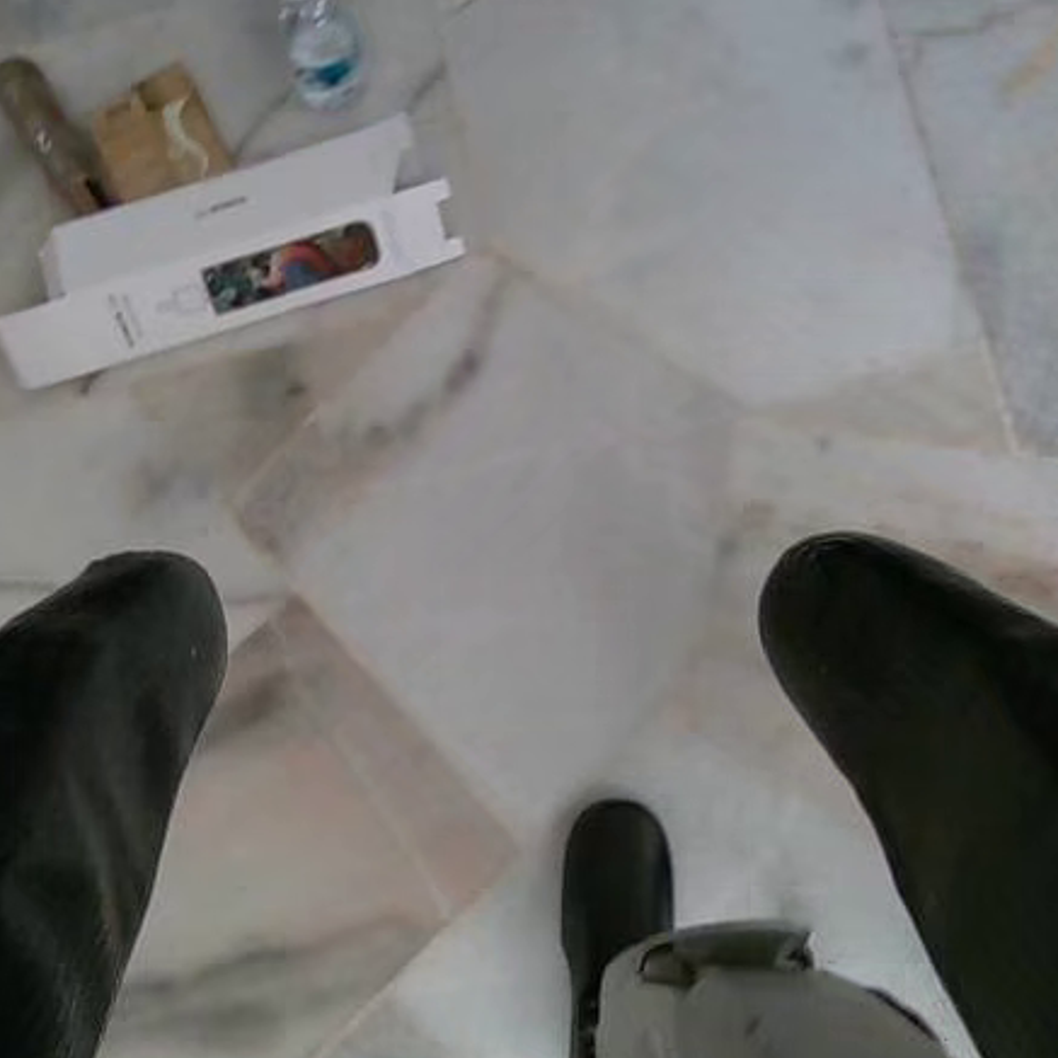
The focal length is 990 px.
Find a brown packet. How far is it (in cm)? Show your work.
Position in the image: (161, 131)
Opposite edges: (101, 165), (209, 111)
Apparent size = √((209 − 101)² + (165 − 111)²) = 121 px
Actual size ≈ 9.3 cm
Depth = focal length × actual size ÷ apparent size = 990 × 9.3 ÷ 121 = 76.1 cm
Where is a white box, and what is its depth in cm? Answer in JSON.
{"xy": [226, 279], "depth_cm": 70.9}
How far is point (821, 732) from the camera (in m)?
0.095
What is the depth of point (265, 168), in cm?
70.9
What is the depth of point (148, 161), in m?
0.744
